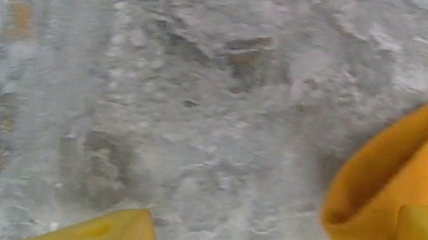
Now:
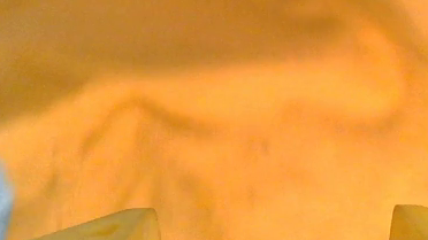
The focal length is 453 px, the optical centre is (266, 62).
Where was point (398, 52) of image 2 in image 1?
out of view
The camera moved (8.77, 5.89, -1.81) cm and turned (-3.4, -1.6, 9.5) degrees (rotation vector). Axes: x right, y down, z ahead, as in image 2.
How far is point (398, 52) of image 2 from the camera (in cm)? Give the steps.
In image 1: out of view, so can't triangulate
Estimated depth ≈ 14.8 cm
